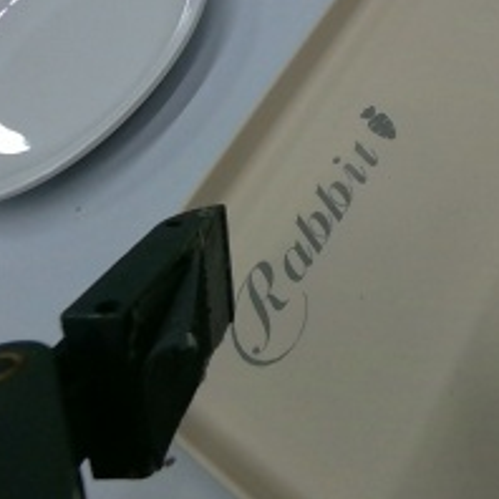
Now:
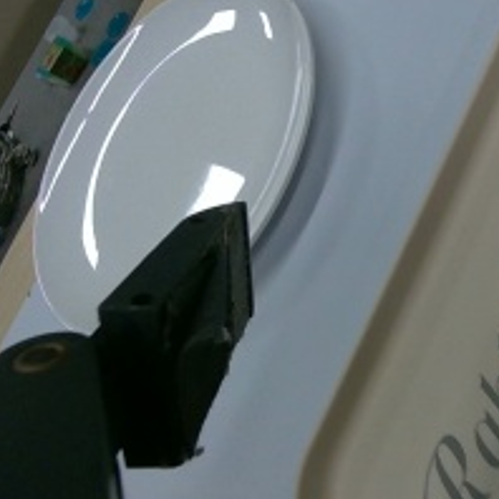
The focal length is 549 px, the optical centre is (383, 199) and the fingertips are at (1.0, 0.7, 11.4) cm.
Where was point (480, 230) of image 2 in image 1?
[318, 110]
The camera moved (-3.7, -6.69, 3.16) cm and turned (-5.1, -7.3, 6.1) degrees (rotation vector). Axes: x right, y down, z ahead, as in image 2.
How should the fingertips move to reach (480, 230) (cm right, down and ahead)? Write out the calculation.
In image 1: (318, 110)
Lens distortion: small
Corrected for the turn = (318, 110) rotated by (5.1, 7.3, -6.1) degrees = (376, 64)
Parallax in y = 64 - 230 = -166 px
Pixels from centre = 64 - 199 = -135 px
Depth = (focal length * move down - pixels from centre * move ahead) / parallax = (549 * (-6.69) - (-135) * 3.16) / (-166) = (-3672.81 - (-426.6)) / (-166) = -3246.21 / (-166) = 19.6 cm
Right of the camera = (x - centre x) * depth / focal length = (480 - 383) * 19.6 / 549 = 3.5 cm
Down from the camera = (y - centre y) * depth / focal length = (230 - 199) * 19.6 / 549 = 1.1 cm
From the fingertips = (right, down, depth) - fingertips = (3.5, 1.1, 19.6) - (1.0, 0.7, 11.4) = (2.5, 0.4, 8.2) cm
Would the fingertips close on that exact spot? no
